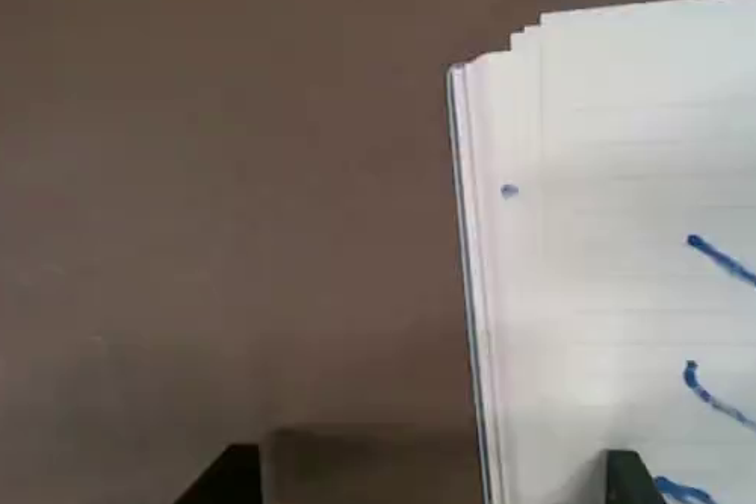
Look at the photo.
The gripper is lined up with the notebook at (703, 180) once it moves 6.4 centimeters to the right and 7.2 centimeters up.
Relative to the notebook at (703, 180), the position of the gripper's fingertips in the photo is lower.
